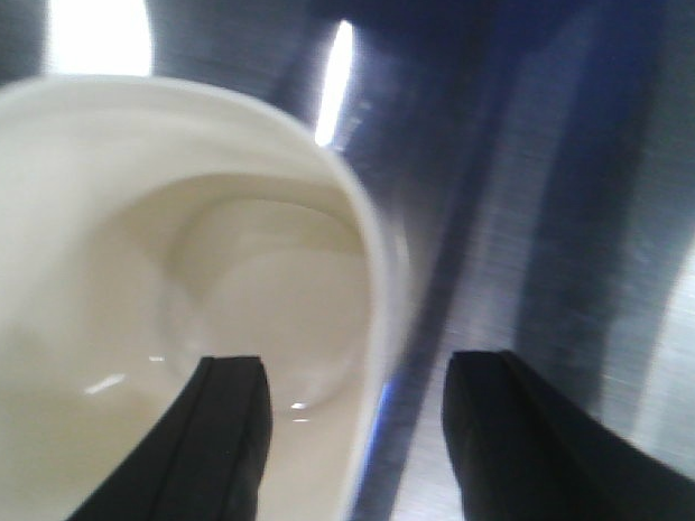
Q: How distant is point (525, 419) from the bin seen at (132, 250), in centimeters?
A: About 16.8 centimeters
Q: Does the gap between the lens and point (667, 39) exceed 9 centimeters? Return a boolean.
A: True
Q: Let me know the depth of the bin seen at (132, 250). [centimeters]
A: About 21.3 centimeters
